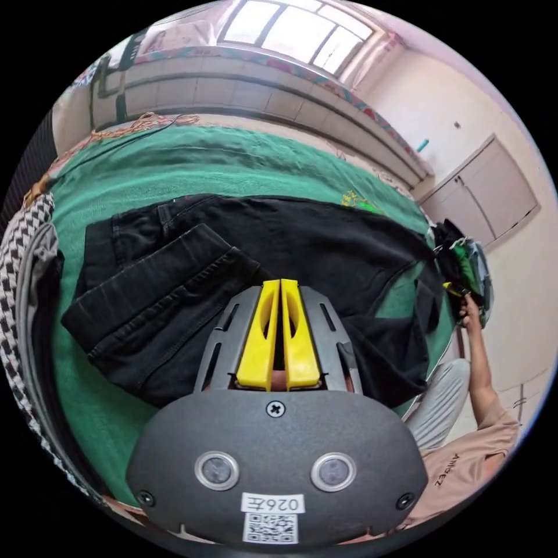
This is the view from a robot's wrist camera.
1. I need the actual distance from the point at 406,298 to the point at 389,211, not the on-screen one. Answer in centimeters.
Around 42.2 centimeters.
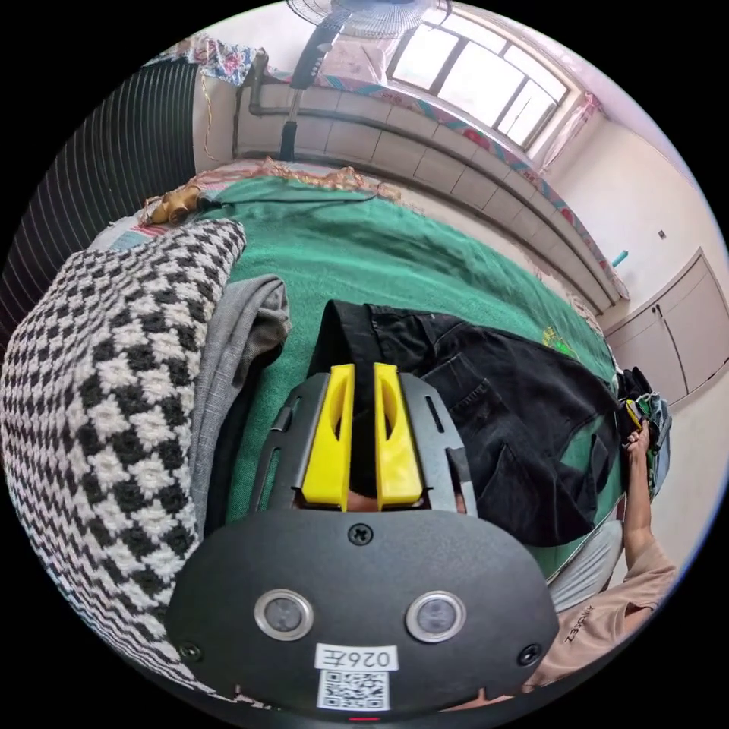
2. I need the actual distance from the point at 278,269 to the point at 236,280, not the on-screen one. Answer in centimeters.
Around 7.3 centimeters.
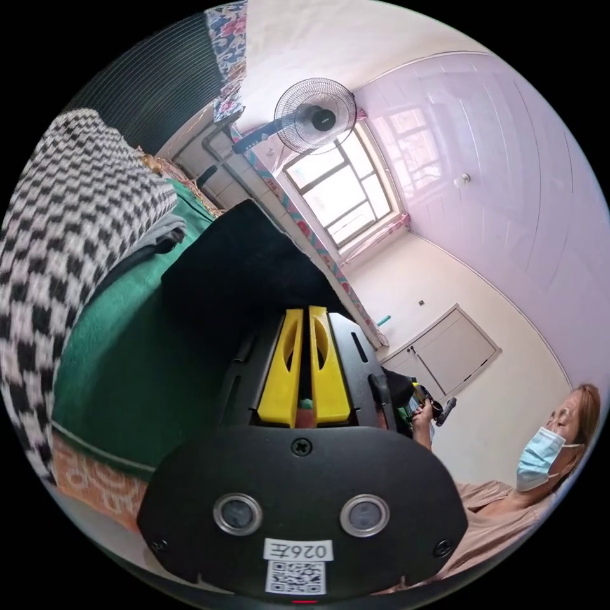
3. I need the actual distance from the point at 232,186 to the point at 394,345, not the on-screen one. Answer in centimeters.
Around 357.4 centimeters.
